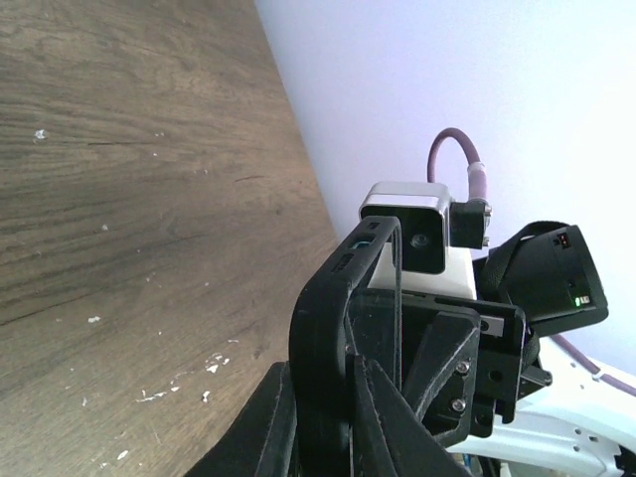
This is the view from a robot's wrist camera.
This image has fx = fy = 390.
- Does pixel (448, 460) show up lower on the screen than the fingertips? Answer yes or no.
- yes
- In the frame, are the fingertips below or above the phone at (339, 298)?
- below
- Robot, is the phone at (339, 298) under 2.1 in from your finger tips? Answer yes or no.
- yes
